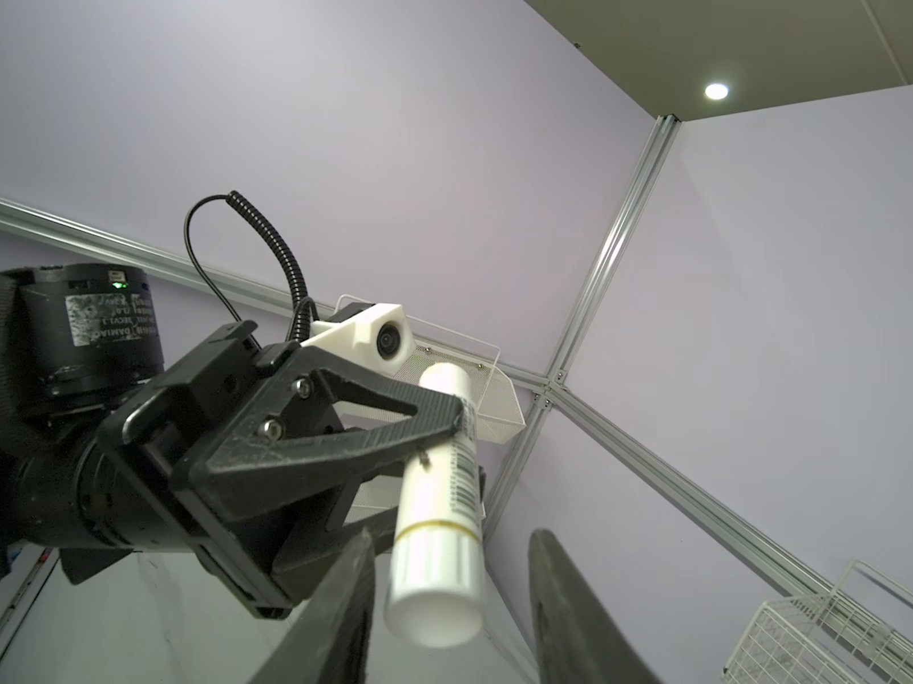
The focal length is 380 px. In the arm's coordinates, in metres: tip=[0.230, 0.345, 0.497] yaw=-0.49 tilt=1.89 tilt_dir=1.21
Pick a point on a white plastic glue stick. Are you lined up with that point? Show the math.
White plastic glue stick: pixel (435, 590)
Where the gripper would land if lowered straight down: (451, 553)
Gap right in the picture ≈ -0.002 m
Gap up in the picture ≈ -0.008 m
Picture right, in the arm's axes = (cos(yaw), sin(yaw)) = (cos(-0.49), sin(-0.49)) = (0.882, -0.471)
Picture up, in the arm's axes = (-sin(yaw), cos(yaw)) = (0.471, 0.882)
Move = gap right · picture right + gap up · picture up = -0.002 · (0.882, -0.471) + (-0.008) · (0.471, 0.882) = (-0.006, -0.006) m
Target = tip + move = (0.230, 0.345) + (-0.006, -0.006) = (0.224, 0.339) m
Distance to move = √((-0.006)² + (-0.006)²) = 0.008 m
Lined up (within 0.02 m)? 0.008 < 0.02, so yes
